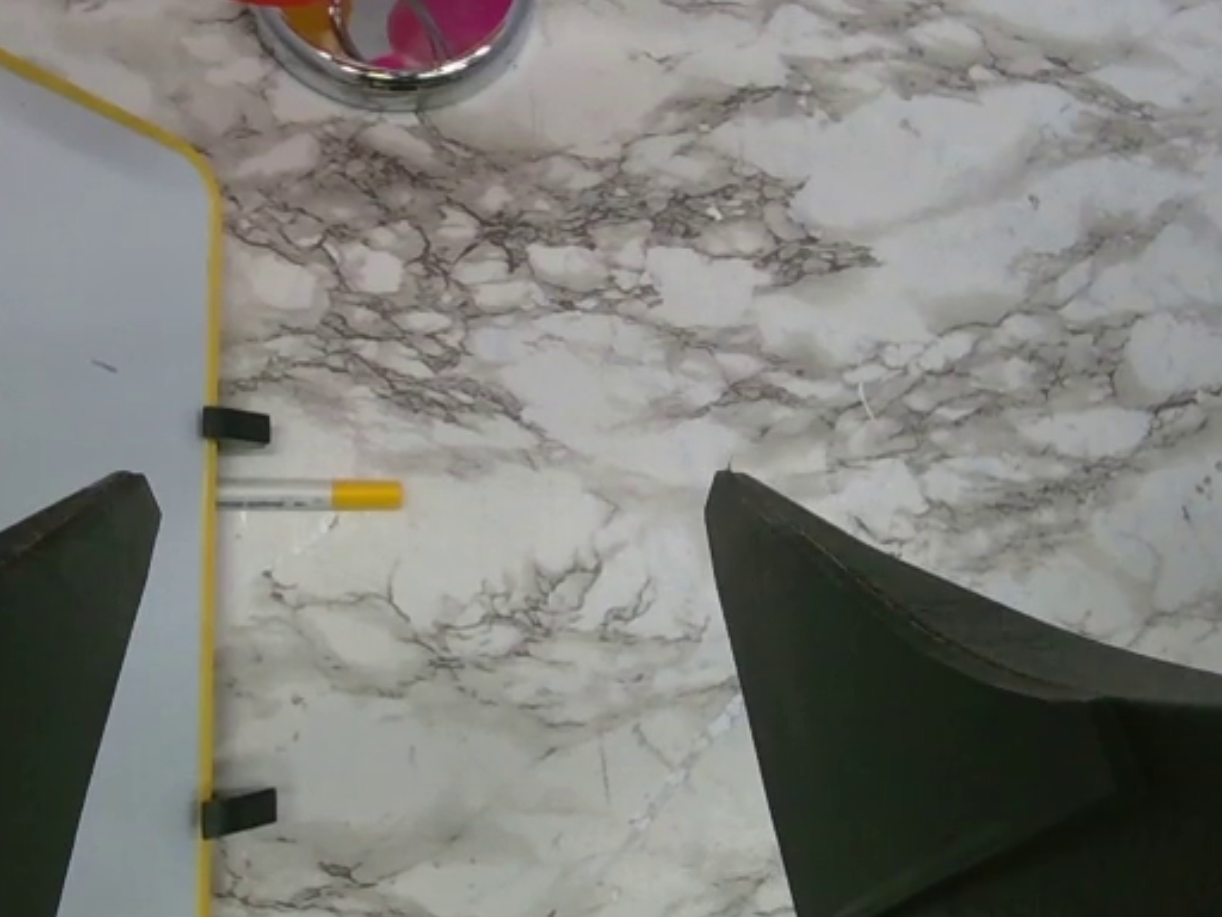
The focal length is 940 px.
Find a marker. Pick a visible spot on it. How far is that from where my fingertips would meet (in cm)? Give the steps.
Where the fingertips would meet: pixel (430, 493), depth ≈ 14.9 cm
Marker: pixel (239, 493), depth ≈ 40.1 cm
Forward = object depth - fingertip depth = 40.1 - 14.9 = 25.2 cm
Right of the fingertips ≈ -9.3 cm
Down from the fingertips ≈ 3.2 cm
Distance = √(forward² + right² + down²) = √(25.2² + (-9.3)² + 3.2²) = 27.1 cm
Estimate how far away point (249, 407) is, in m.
0.418
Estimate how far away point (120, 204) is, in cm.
36.3
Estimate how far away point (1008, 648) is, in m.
0.078
